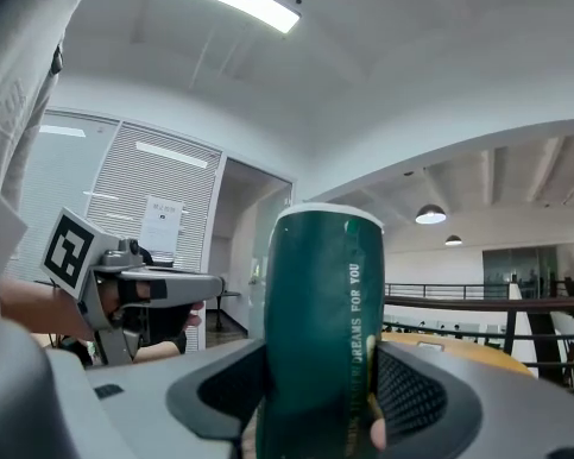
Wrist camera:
distance from the upright dark green packet located at (319, 333) to point (401, 266)?
A. 1.80m
B. 3.39m
C. 6.39m

C.

What depth would a depth sensor at the camera report for the upright dark green packet located at (319, 333)?
A. 0.03m
B. 0.01m
C. 0.07m
D. 0.02m

C.

For this photo, is point (339, 192) or point (327, 107) closer to the camera?
A. point (339, 192)
B. point (327, 107)

A.

Is it point (466, 148) or point (401, 266) that's closer to the camera?
A. point (466, 148)
B. point (401, 266)

A.

Point (378, 202) or point (262, 266): which one is nearer the camera?
A. point (262, 266)
B. point (378, 202)

A.

What is the distance between the camera and point (311, 164)?
A. 14.92m
B. 7.91m
C. 4.19m
D. 2.22m

D.

